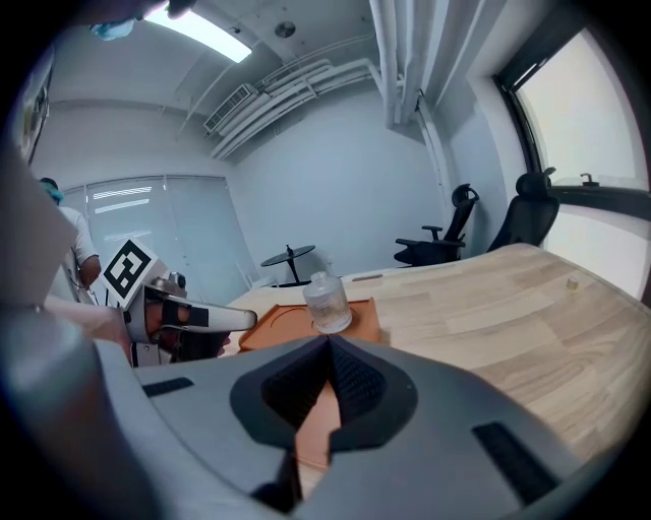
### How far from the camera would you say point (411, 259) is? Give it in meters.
1.33 meters.

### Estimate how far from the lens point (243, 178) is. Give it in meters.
2.33 meters.

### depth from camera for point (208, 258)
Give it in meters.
1.89 meters.

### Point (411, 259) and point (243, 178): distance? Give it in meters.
2.87 meters.

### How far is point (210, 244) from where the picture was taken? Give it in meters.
1.95 meters.

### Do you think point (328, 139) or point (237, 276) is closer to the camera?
Point (328, 139).

